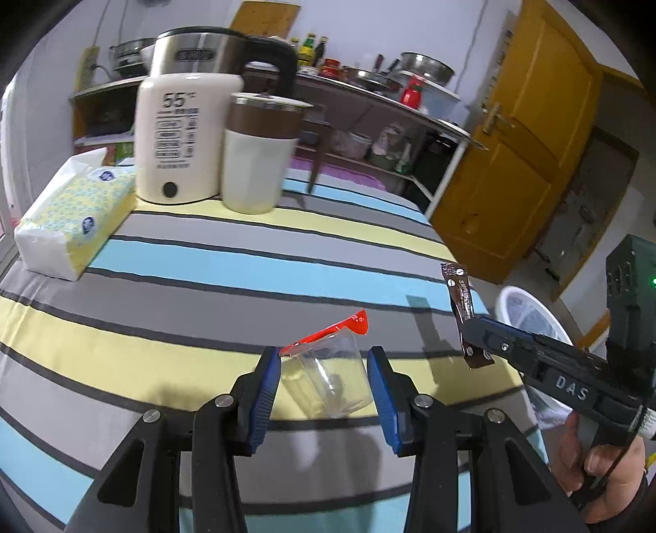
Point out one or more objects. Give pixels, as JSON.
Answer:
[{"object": "clear wrapper", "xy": [328, 369]}]

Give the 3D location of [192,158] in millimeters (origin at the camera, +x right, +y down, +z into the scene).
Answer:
(-148, -143, 228)

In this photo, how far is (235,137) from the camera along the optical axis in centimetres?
21.2

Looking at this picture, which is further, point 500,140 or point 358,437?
point 500,140

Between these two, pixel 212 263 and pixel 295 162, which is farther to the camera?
pixel 295 162

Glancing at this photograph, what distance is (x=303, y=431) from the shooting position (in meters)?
0.13

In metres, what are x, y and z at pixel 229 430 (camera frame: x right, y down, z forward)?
(-0.030, 0.045, 0.066)

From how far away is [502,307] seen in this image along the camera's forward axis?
28.8 centimetres

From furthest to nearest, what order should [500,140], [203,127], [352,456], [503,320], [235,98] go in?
[500,140] > [503,320] > [203,127] > [235,98] > [352,456]

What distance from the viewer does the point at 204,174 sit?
25.1cm

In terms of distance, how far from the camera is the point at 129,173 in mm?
196

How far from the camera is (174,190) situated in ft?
0.80

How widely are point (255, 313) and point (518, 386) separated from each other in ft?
0.92

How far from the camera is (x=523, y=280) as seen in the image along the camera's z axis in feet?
5.89

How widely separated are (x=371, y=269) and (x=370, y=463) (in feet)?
0.62

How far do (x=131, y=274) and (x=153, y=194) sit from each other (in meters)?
0.13

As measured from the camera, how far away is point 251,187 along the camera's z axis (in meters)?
0.25

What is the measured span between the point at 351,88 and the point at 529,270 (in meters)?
2.62
